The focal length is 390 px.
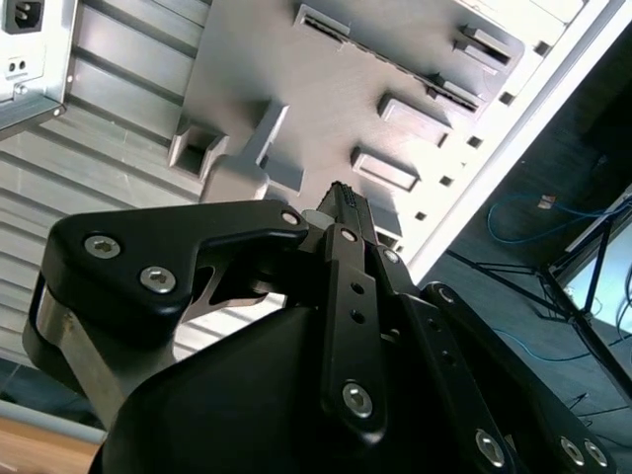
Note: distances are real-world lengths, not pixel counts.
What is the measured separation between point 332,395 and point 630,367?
206.0 cm

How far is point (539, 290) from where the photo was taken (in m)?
1.329

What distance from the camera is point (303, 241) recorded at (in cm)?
12.1

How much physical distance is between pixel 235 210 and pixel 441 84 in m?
0.224

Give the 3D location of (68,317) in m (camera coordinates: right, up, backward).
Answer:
(-0.049, -0.017, -0.077)

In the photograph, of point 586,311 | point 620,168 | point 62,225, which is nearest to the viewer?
point 62,225

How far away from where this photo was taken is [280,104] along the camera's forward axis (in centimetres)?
30.6

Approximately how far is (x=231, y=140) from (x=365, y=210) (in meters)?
0.200

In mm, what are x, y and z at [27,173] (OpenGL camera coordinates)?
(-263, 55, -354)

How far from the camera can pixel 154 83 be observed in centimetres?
30.8

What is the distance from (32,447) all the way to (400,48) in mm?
1004

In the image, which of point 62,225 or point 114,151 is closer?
point 62,225

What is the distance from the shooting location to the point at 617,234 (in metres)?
1.140

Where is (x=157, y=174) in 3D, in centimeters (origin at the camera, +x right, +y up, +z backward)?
(-14.1, 5.3, -34.9)

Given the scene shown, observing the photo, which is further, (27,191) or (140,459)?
(27,191)

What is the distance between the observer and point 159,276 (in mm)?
77

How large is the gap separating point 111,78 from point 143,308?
30.4cm

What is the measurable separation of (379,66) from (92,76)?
22.6 centimetres

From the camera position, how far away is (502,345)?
10.8cm

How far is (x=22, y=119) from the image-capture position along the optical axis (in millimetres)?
272

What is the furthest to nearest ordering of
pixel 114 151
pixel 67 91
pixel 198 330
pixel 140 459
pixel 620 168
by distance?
pixel 620 168 → pixel 198 330 → pixel 114 151 → pixel 67 91 → pixel 140 459

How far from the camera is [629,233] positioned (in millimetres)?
1136
